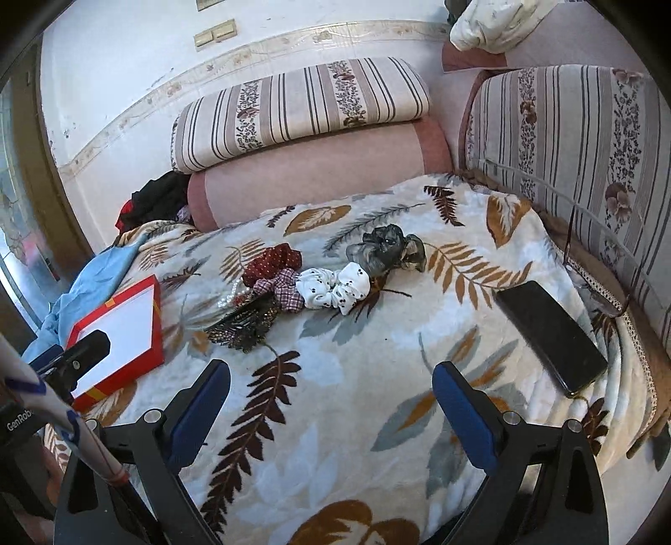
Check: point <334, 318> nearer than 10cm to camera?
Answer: no
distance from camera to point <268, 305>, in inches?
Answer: Point <268, 305> sits about 12.2in away.
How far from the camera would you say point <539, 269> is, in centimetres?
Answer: It's roughly 27.1cm from the lens.
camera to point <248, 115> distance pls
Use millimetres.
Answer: It's roughly 550mm from the lens.
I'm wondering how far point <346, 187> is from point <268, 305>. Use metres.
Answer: Around 0.463m.
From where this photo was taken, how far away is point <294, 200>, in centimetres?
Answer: 66.8cm.
